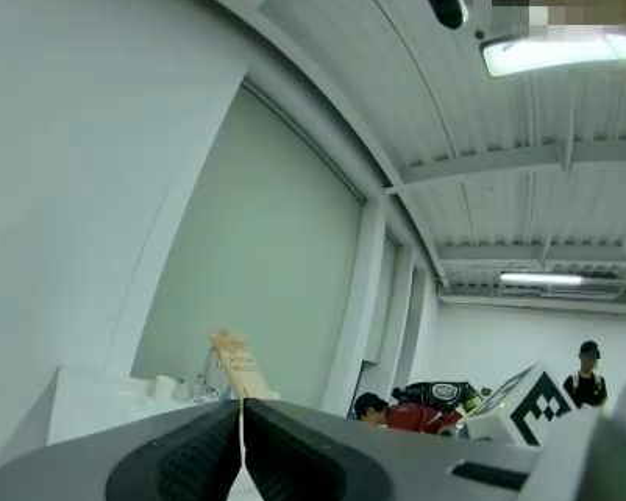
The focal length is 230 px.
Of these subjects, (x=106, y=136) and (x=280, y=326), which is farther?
(x=280, y=326)

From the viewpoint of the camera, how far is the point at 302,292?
5.046ft

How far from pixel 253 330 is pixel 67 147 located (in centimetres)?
115.2

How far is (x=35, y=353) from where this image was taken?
1.061ft

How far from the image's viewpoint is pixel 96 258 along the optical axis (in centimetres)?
52.9

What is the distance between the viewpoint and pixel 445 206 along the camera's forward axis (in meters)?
2.78

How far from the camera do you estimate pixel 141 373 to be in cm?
67.8

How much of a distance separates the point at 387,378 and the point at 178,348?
236.5cm

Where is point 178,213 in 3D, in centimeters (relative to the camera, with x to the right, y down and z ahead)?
(-48.4, -15.6, 78.1)

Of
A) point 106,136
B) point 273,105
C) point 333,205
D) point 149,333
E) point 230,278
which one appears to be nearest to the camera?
point 106,136

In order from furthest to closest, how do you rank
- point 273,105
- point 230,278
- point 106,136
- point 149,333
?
point 273,105, point 230,278, point 149,333, point 106,136

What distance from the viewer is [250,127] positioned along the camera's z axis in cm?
133.5

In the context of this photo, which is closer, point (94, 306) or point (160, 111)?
point (94, 306)

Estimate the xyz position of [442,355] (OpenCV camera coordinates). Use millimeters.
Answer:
(2564, 1856, 4193)

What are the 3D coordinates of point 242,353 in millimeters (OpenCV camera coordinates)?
(-68, 104, 215)

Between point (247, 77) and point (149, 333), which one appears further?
point (247, 77)

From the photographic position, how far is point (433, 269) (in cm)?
398.8

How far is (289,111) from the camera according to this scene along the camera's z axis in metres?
1.57

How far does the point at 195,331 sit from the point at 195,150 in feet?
2.60

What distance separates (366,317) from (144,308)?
67.19 inches

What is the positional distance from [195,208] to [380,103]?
1.61 metres

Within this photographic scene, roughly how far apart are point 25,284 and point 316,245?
5.215 feet

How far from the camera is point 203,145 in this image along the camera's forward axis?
2.956 ft
